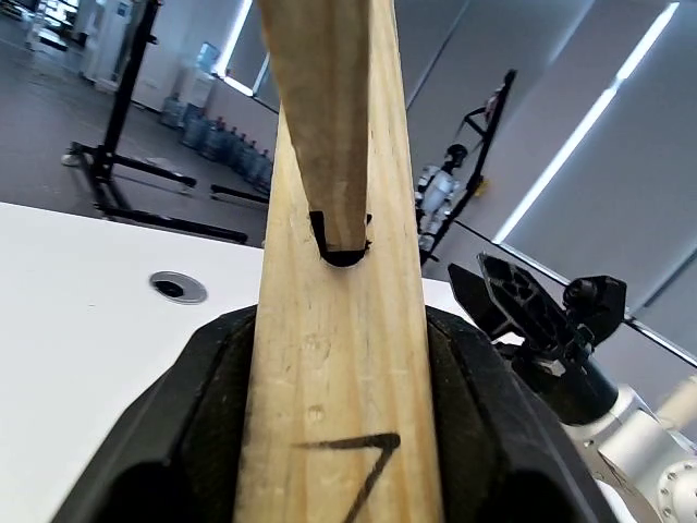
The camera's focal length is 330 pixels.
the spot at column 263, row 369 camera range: 75 millimetres
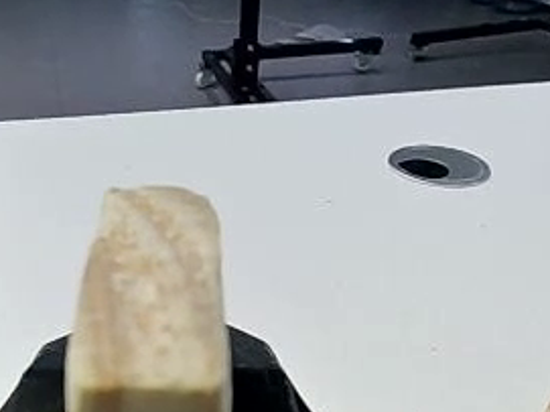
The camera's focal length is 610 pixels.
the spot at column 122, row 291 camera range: 59 millimetres
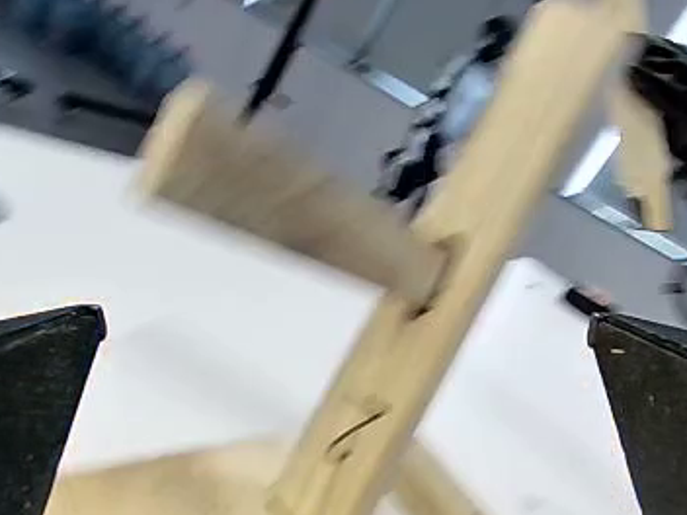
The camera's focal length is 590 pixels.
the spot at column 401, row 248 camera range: 193 millimetres
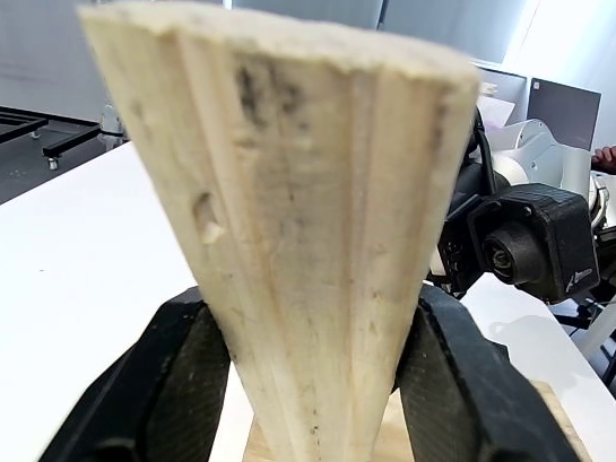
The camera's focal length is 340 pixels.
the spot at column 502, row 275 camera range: 151 millimetres
